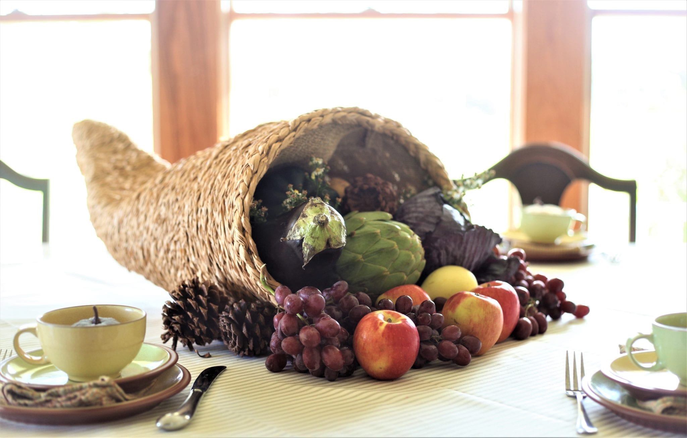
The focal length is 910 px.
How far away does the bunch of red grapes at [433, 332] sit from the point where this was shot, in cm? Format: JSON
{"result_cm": 105}
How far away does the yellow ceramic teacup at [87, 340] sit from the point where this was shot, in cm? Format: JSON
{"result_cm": 89}
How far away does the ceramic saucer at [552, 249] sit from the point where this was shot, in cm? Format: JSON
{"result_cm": 173}
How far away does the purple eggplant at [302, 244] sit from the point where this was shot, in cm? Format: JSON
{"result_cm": 103}
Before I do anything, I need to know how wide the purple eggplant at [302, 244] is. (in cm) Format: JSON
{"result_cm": 11}
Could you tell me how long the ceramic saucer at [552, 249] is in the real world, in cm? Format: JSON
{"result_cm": 17}
